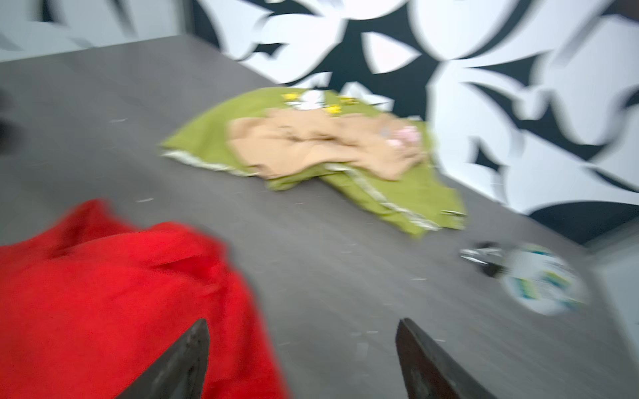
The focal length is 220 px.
Prompt: From the wrist camera view, is the red cloth near [105, 288] on the gripper's left side?
[a] Yes
[b] No
Response: [a] Yes

Prompt: Sideways, where's the tan cloth near [291, 140] compared to the fingertips? [inches]
Response: 0.8 inches to the left

